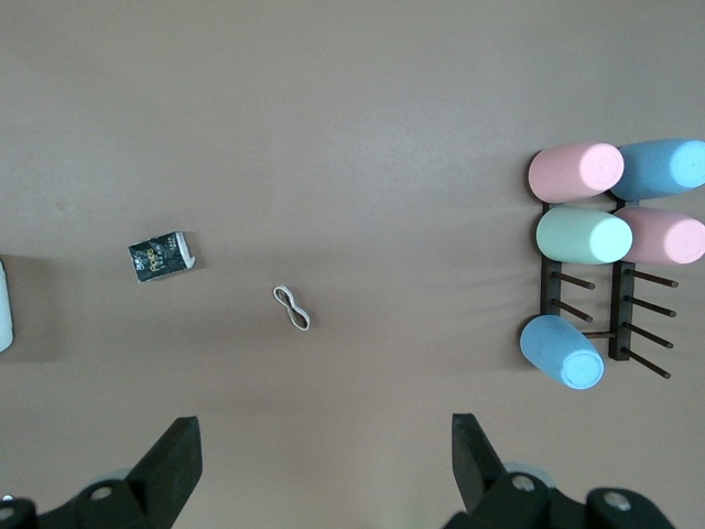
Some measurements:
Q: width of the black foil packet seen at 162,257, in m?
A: Approximately 0.054 m.
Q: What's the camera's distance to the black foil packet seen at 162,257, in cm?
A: Approximately 59.8 cm.
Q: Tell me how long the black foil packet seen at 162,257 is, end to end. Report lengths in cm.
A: Approximately 8.3 cm.
